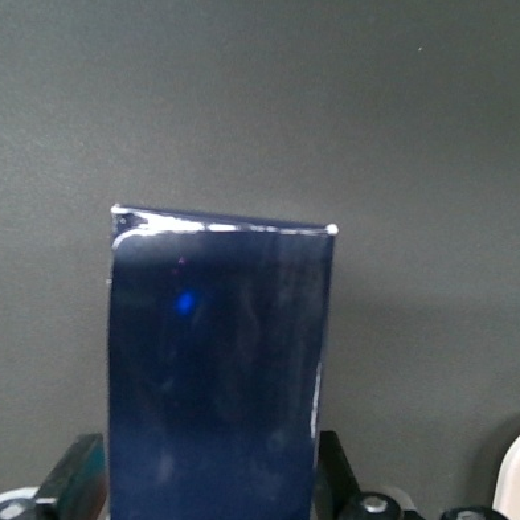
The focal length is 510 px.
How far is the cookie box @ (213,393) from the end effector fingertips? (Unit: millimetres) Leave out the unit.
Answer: 67
